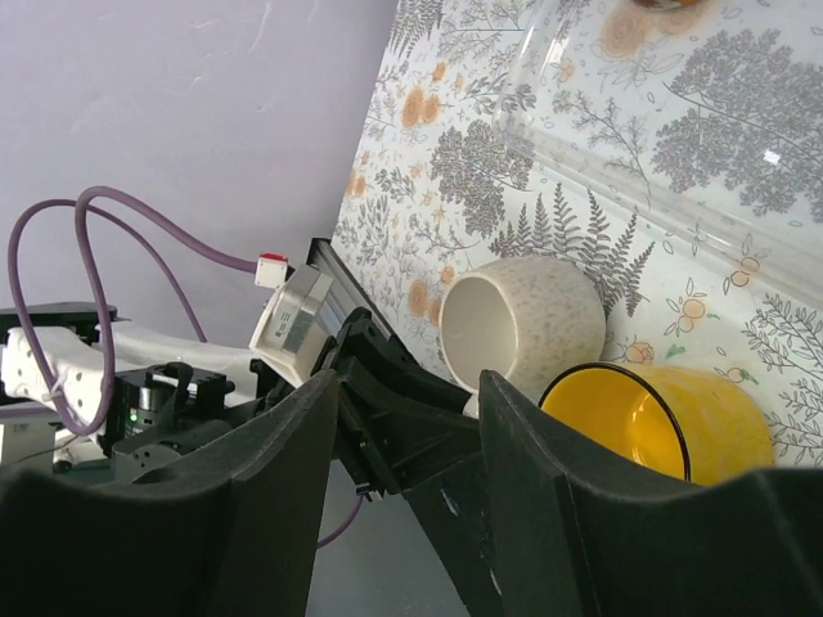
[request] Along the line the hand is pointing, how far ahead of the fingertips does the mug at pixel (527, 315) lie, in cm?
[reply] 10.7 cm
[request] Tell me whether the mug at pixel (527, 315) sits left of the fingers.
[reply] Nope
